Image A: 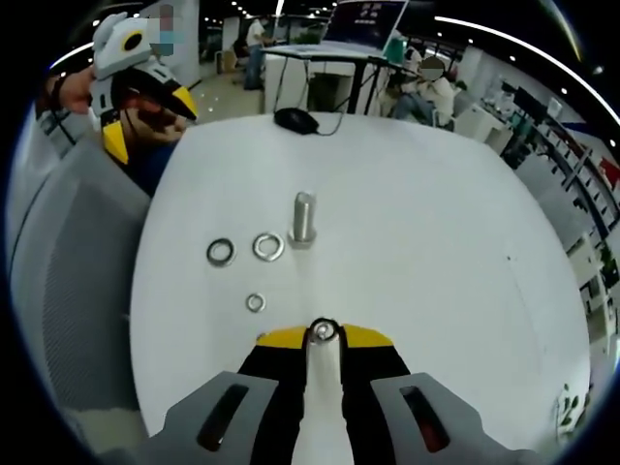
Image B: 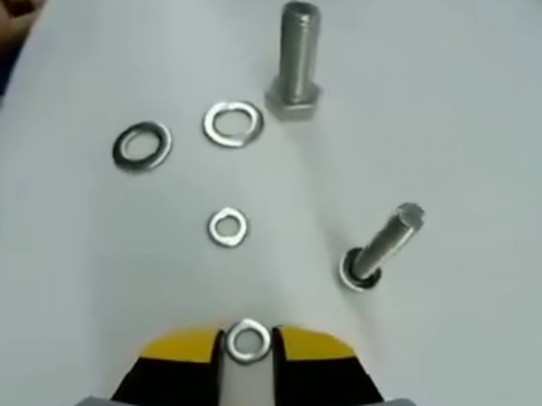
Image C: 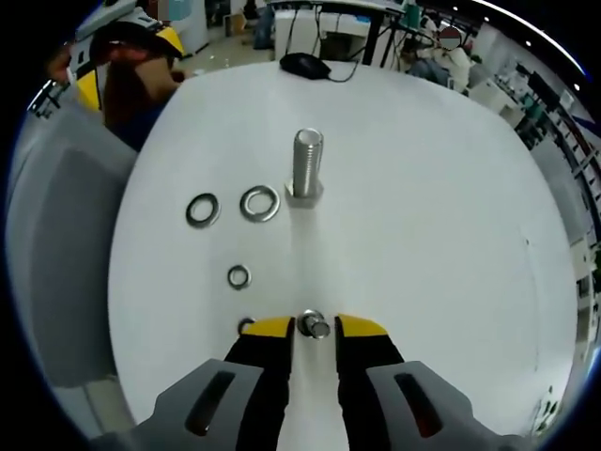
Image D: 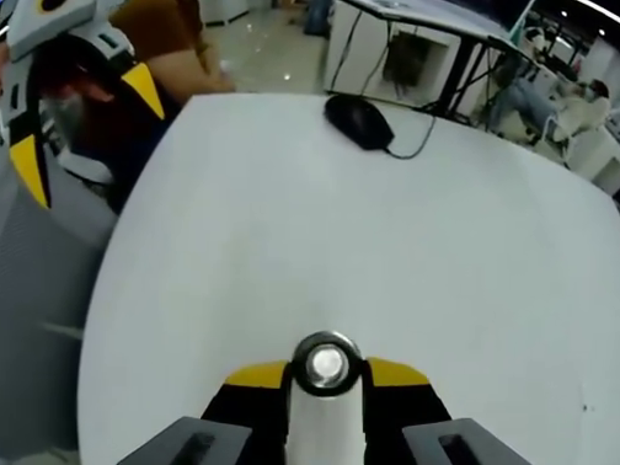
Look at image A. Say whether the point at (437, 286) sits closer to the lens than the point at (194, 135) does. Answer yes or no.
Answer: Yes
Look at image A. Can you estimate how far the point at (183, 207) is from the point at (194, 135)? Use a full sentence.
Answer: A straight line from the point at (194, 135) to the point at (183, 207) would be 23.8 cm long.
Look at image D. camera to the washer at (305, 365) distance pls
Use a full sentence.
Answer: The washer at (305, 365) sits 12.2 cm from the camera.
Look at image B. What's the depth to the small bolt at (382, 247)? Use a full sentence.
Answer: Seen from the camera, the small bolt at (382, 247) lies at a depth of 10.3 cm.
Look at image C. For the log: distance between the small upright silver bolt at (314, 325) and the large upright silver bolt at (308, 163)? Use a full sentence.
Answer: Between the small upright silver bolt at (314, 325) and the large upright silver bolt at (308, 163), the distance is 10.8 cm.
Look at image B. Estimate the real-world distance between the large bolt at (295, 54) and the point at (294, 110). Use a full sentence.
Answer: Going straight from the large bolt at (295, 54) to the point at (294, 110) covers 3.6 cm.
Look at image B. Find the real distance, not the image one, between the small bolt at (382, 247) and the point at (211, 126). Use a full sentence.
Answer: A straight line from the small bolt at (382, 247) to the point at (211, 126) would be 11.9 cm long.
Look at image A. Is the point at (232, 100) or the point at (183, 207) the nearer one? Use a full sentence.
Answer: The point at (232, 100) and the point at (183, 207) differ in depth, and the closer of them is the point at (183, 207).
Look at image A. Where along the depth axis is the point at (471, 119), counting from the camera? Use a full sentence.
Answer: The point at (471, 119) has a depth from the camera of 174.3 cm.
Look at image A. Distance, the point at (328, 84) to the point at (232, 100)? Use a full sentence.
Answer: The real-world distance between the point at (328, 84) and the point at (232, 100) is approximately 152.8 cm.
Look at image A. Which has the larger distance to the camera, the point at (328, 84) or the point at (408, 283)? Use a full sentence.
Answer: Of the two, the point at (328, 84) and the point at (408, 283), the farther is the point at (328, 84).
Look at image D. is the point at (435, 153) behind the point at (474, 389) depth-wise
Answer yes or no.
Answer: Yes
